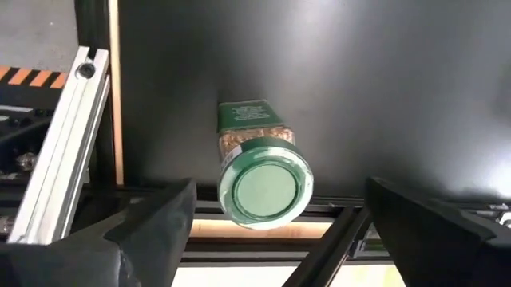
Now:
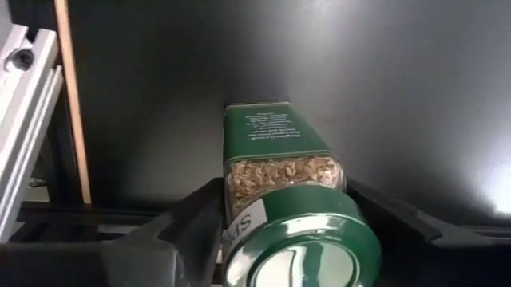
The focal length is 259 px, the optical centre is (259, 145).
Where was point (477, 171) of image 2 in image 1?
[428, 156]
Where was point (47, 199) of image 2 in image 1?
[88, 181]
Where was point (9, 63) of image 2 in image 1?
[78, 73]
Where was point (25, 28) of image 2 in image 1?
[88, 48]
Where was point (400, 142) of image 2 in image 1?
[366, 133]
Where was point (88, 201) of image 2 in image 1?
[121, 182]
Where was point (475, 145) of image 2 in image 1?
[424, 135]
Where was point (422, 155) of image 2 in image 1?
[384, 143]
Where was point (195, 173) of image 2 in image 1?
[206, 159]
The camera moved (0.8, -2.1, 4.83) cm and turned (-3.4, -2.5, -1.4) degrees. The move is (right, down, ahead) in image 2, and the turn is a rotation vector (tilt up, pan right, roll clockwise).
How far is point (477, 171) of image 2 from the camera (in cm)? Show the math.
In image 1: (428, 156)
Lens distortion: small
Corrected for the turn = (428, 156) rotated by (3.4, 2.5, 1.4) degrees = (444, 145)
Shift in x = 444 - 477 = -33 px
Pixels from centre = 444 - 259 = 185 px
Depth = (focal length * move right - pixels from centre * move ahead) / shift = (259 * 0.8 - 185 * 4.83) / (-33) = (207.2 - 893.55) / (-33) = -686.35 / (-33) = 20.8 cm
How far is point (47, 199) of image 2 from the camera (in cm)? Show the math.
In image 1: (88, 181)
Lens distortion: small
Corrected for the turn = (88, 181) rotated by (3.4, 2.5, 1.4) degrees = (104, 161)
Shift in x = 104 - 47 = 57 px
Pixels from centre = 104 - 259 = -155 px
Depth = (focal length * move right - pixels from centre * move ahead) / shift = (259 * 0.8 - (-155) * 4.83) / 57 = (207.2 - (-748.65)) / 57 = 955.85 / 57 = 16.8 cm
